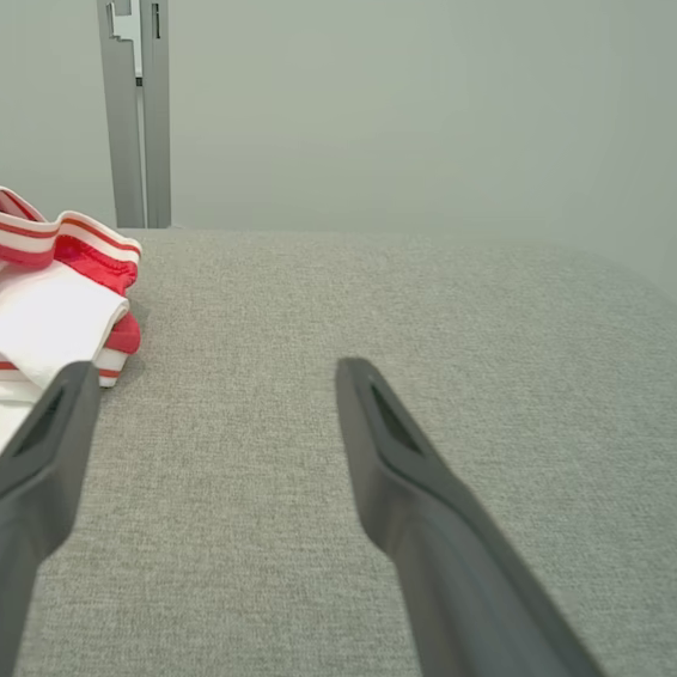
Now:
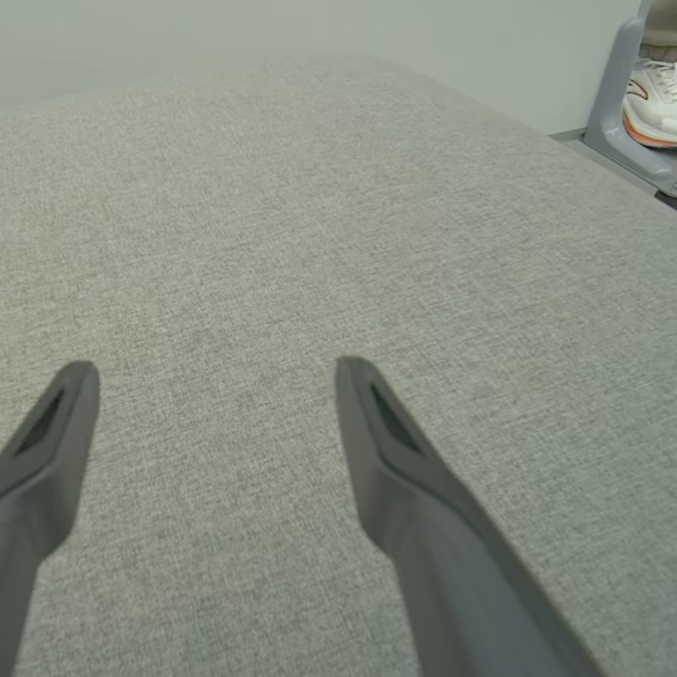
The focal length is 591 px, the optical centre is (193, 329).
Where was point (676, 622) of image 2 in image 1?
out of view
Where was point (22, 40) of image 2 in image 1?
[257, 159]
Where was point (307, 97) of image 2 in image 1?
[557, 305]
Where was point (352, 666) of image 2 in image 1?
out of view
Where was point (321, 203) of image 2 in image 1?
[577, 438]
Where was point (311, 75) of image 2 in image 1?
[558, 280]
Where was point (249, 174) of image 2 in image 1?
[500, 381]
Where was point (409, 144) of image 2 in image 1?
[670, 391]
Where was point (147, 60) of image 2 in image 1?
[365, 201]
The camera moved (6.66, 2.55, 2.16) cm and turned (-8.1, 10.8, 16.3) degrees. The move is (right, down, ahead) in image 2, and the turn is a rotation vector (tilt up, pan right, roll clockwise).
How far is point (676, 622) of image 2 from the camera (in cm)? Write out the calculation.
In image 1: out of view, so can't triangulate
Depth by eye ≈ 15.1 cm
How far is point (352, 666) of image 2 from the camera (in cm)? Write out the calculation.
In image 1: out of view, so can't triangulate
Depth by eye ≈ 14.8 cm
